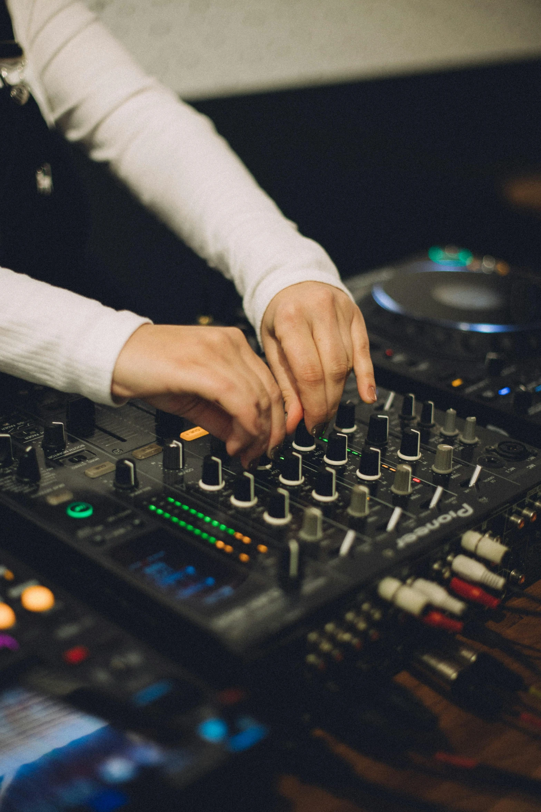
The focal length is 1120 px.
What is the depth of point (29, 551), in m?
0.649
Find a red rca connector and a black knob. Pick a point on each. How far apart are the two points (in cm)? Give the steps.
Red rca connector: pixel (474, 594), depth ≈ 65.5 cm
Black knob: pixel (291, 565), depth ≈ 59.5 cm
Offset in the image plane ≈ 11.1 cm
Depth offset = 65.5 - 59.5 = 6.0 cm
Total distance = sqrt(offset in the image plane^2 + depth offset^2) = sqrt(11.1^2 + 6.0^2) = 12.6 cm
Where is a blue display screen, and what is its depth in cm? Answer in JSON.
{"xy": [181, 571], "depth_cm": 60.3}
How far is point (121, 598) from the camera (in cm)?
60.5
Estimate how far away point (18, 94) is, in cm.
84.1
